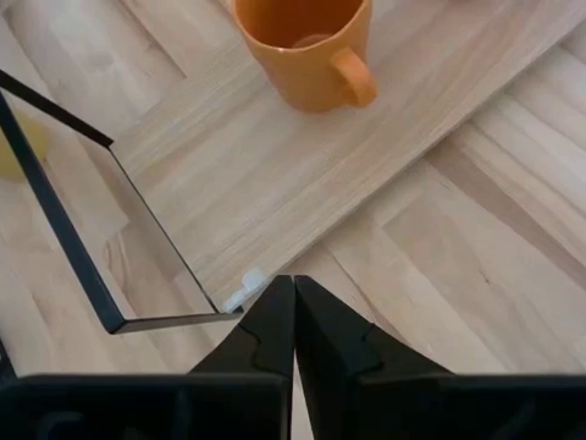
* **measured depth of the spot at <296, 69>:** 0.251 m
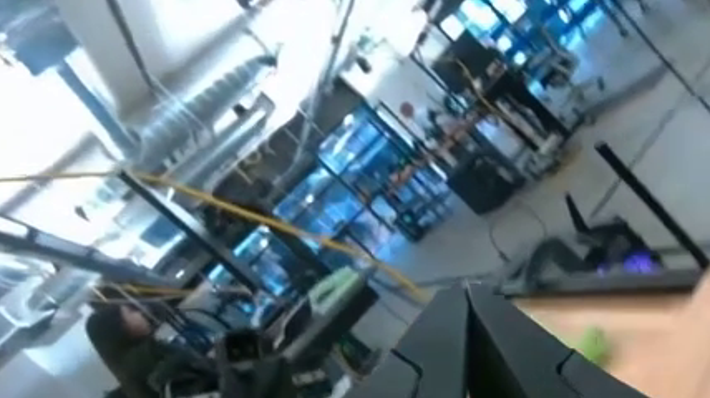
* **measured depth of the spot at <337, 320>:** 1.161 m
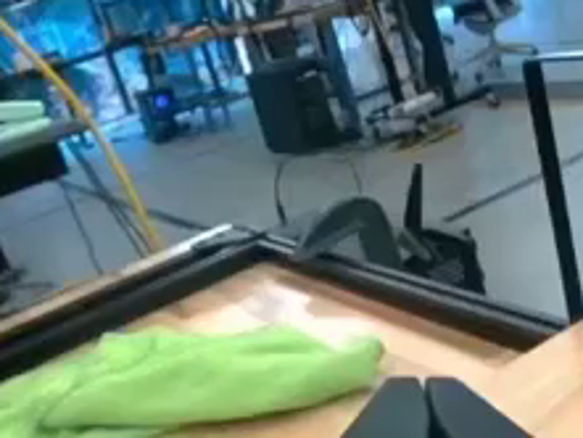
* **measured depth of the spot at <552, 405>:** 0.350 m
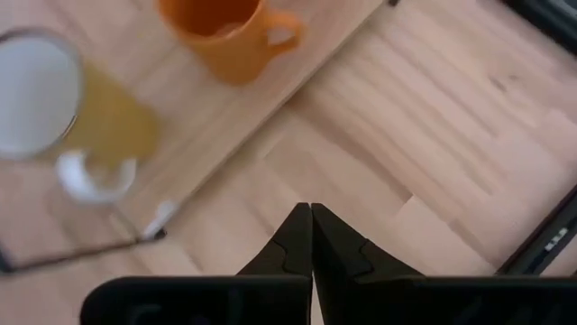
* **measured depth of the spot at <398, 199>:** 0.319 m
